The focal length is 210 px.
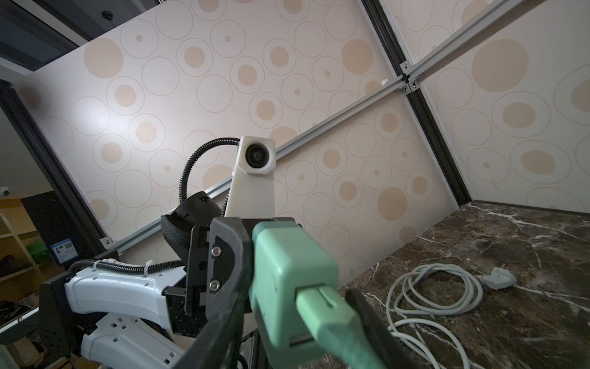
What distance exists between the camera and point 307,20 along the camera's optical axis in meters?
0.646

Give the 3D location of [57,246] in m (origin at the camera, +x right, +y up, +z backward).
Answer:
(-0.773, -0.195, -0.674)

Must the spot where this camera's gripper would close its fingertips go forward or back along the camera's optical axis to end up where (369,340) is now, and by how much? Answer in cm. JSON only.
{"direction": "back", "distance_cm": 2.9}

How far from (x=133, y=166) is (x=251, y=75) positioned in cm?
42.7

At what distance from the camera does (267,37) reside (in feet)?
2.080

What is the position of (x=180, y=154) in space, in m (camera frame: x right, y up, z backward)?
(-0.340, 0.076, -0.614)

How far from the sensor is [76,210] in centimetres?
56.9

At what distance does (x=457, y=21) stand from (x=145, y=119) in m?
0.841

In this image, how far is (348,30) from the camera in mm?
660

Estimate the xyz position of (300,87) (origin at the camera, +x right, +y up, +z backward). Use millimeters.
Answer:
(16, 276, -647)

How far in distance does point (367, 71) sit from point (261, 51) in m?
0.341

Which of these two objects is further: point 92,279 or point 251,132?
point 251,132

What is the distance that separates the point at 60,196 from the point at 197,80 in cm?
47.3

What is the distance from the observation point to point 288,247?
0.083 meters

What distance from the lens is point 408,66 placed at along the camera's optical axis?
640 millimetres

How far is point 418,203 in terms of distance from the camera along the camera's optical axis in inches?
27.50

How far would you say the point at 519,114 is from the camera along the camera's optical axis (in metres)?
0.460

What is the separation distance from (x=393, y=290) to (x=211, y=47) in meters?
0.776

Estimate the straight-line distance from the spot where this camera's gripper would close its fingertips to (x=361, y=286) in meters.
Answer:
0.554

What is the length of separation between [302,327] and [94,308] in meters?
0.351

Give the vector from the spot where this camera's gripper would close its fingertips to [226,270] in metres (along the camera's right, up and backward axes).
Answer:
(-0.047, -0.008, -0.052)

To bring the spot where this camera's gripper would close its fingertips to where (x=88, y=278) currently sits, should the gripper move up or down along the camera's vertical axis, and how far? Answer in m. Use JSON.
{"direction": "down", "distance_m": 0.069}

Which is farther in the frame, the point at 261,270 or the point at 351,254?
the point at 351,254

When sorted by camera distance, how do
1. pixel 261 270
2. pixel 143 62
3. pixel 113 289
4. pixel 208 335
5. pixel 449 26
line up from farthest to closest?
pixel 143 62
pixel 449 26
pixel 113 289
pixel 261 270
pixel 208 335

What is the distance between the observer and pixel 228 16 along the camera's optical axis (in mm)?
620

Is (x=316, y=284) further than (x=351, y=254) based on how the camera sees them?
No

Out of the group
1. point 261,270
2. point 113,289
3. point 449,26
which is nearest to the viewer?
point 261,270
